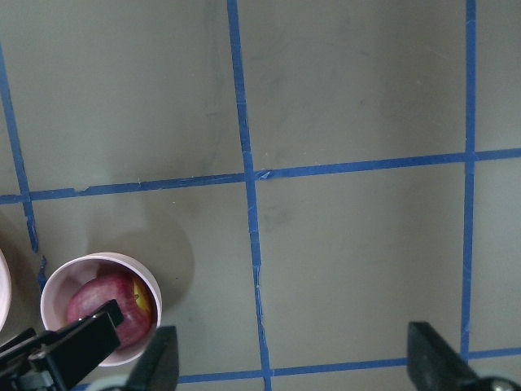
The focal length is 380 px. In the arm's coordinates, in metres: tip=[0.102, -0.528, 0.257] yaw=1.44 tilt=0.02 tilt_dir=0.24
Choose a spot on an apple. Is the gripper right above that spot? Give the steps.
Apple: pixel (124, 287)
Going straight down, the gripper lands at: (273, 221)
Offset right in the picture ~ -0.152 m
Offset up in the picture ~ -0.055 m
Picture right, in the arm's axes = (cos(yaw), sin(yaw)) = (cos(1.44), sin(1.44)) = (0.130, 0.991)
Picture up, in the arm's axes = (-sin(yaw), cos(yaw)) = (-0.991, 0.130)
Move = offset right * picture right + offset up * picture up = -0.152 * (0.130, 0.991) + (-0.055) * (-0.991, 0.130) = (0.035, -0.158) m
Target = tip + move = (0.102, -0.528) + (0.035, -0.158) = (0.137, -0.686) m
Distance to move = sqrt(0.035**2 + (-0.158)**2) = 0.162 m
Lined up (within 0.02 m)? 0.162 >= 0.02, so no
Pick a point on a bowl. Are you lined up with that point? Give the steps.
Bowl: pixel (63, 283)
Going straight down, the gripper lands at: (273, 221)
Offset right in the picture ~ -0.217 m
Offset up in the picture ~ -0.053 m
Picture right, in the arm's axes = (cos(yaw), sin(yaw)) = (cos(1.44), sin(1.44)) = (0.130, 0.991)
Picture up, in the arm's axes = (-sin(yaw), cos(yaw)) = (-0.991, 0.130)
Move = offset right * picture right + offset up * picture up = -0.217 * (0.130, 0.991) + (-0.053) * (-0.991, 0.130) = (0.024, -0.222) m
Target = tip + move = (0.102, -0.528) + (0.024, -0.222) = (0.126, -0.750) m
Distance to move = sqrt(0.024**2 + (-0.222)**2) = 0.223 m
Lined up (within 0.02 m)? 0.223 >= 0.02, so no
